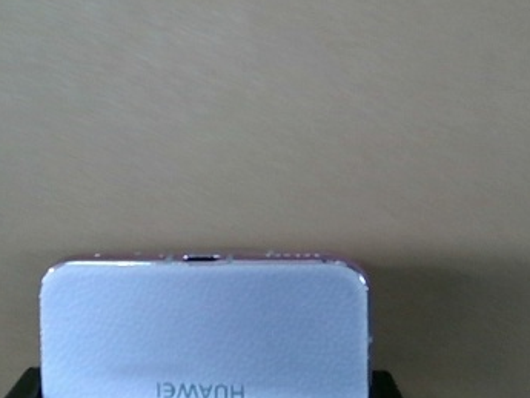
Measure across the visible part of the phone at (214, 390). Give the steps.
Actual span ≈ 7.1 cm
Opposite edges: (42, 390), (367, 390)
Apparent span = 367 - 42 = 325 px
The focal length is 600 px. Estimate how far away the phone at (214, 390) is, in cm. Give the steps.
Distance = focal length · actual span / apparent span = 600 · 7.1 / 325 = 13.1 cm
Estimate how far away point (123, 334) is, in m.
0.130
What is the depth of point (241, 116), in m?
0.161
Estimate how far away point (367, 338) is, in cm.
12.9
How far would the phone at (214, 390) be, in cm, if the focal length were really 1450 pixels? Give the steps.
Distance = focal length · actual span / apparent span = 1450 · 7.1 / 325 = 31.7 cm
